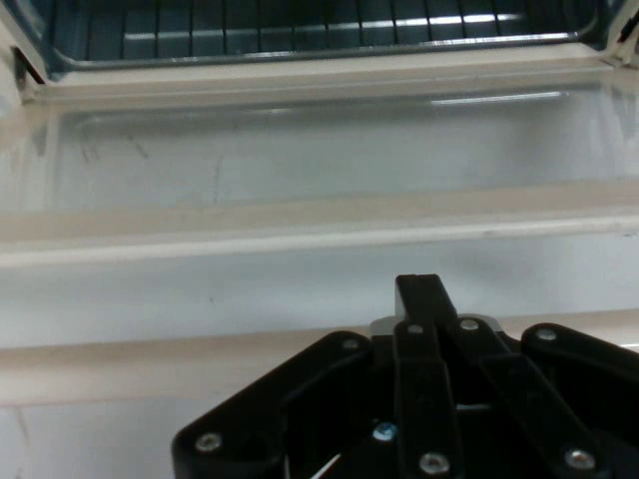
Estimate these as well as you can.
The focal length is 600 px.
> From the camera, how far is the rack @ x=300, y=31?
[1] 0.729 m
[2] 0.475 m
2
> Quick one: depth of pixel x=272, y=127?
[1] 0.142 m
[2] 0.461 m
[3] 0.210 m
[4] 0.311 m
2
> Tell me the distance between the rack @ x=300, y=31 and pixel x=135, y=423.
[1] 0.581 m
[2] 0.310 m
2
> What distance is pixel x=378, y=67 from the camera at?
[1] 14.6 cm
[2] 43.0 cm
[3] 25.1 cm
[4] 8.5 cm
2
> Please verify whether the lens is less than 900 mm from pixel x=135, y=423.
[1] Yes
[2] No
1
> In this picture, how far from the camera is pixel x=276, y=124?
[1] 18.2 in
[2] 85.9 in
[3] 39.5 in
1
